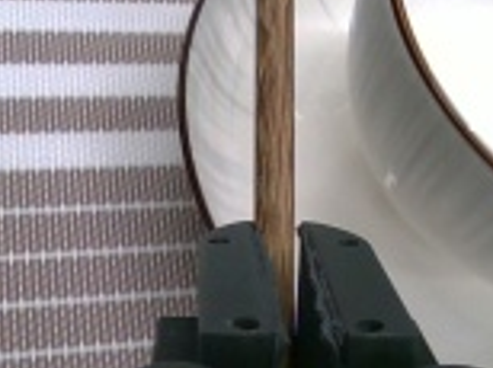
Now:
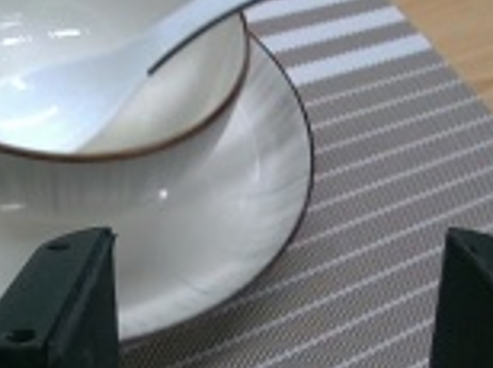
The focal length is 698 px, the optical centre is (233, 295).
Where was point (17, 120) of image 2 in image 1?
[469, 120]
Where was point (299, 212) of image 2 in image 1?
out of view
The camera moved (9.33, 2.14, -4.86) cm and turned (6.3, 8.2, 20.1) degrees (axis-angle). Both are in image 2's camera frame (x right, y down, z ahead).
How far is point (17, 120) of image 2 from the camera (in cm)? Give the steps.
Same point in image 1: (469, 120)
Lens distortion: small
With the camera's turn undone = (469, 120) rotated by (-6.3, -8.2, -20.1) degrees = (303, 153)
Disparity in x = 303 - 17 = 286 px
Pixels from centre = 303 - 233 = 70 px
Depth = (focal length * move right - pixels from centre * move ahead) / disparity = (698 * 9.33 - 70 * (-4.86)) / 286 = (6512.34 - (-340.2)) / 286 = 6852.54 / 286 = 24.0 cm
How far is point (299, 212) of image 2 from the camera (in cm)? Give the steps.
Same point in image 1: out of view, so can't triangulate
Depth ≈ 23.9 cm
